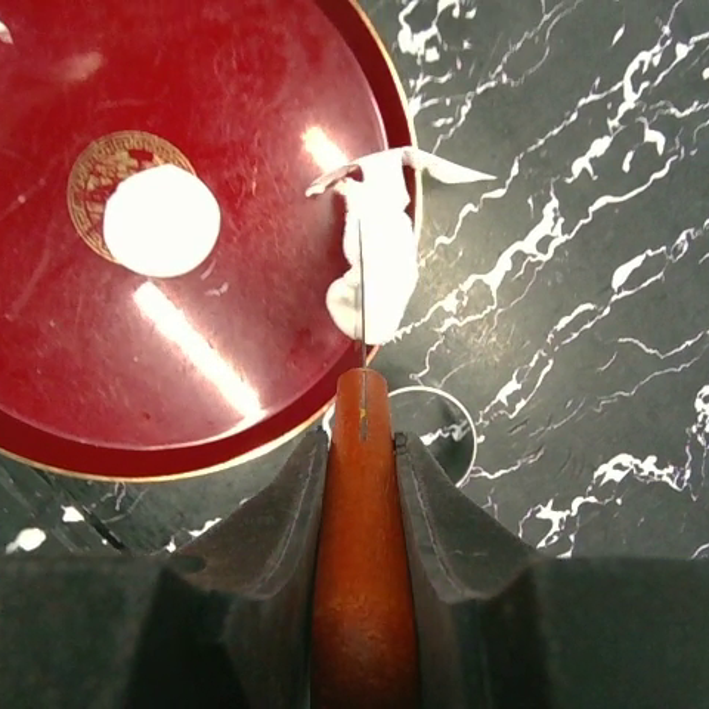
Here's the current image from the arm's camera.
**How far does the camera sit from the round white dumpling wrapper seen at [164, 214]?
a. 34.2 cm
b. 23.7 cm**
a

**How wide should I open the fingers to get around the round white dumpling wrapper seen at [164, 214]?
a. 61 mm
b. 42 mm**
a

